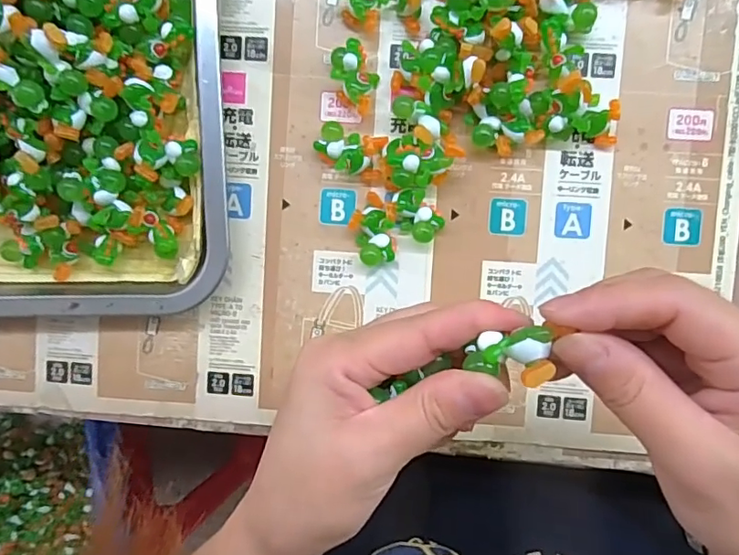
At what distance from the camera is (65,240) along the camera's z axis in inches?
11.97

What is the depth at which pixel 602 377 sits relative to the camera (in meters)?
0.161

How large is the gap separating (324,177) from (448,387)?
168mm

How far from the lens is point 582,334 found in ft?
0.529

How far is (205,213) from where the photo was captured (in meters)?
0.295

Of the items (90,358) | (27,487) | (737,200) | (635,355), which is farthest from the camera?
(27,487)

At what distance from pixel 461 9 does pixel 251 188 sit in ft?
0.486

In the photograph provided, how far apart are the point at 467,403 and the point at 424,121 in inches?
6.53

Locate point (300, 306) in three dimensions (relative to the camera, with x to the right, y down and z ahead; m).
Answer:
(-0.039, 0.017, 0.312)

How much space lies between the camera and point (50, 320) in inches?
12.81

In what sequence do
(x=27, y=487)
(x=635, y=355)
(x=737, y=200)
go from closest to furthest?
1. (x=635, y=355)
2. (x=737, y=200)
3. (x=27, y=487)

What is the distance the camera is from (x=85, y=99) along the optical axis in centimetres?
27.6

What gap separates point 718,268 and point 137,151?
318mm

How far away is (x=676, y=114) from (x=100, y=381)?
0.361 metres

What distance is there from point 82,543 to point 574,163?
60.7cm

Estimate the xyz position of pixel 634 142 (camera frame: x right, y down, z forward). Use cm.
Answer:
(14.6, -7.4, 28.7)

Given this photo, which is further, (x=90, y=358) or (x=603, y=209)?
(x=90, y=358)

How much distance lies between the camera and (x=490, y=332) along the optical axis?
181 millimetres

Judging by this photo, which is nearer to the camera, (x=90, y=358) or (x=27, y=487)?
(x=90, y=358)

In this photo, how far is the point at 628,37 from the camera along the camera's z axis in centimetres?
28.3

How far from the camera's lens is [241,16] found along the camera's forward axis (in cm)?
30.3

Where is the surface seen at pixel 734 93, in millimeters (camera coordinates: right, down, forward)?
(197, -99, 279)

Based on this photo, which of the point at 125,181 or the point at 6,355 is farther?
the point at 6,355
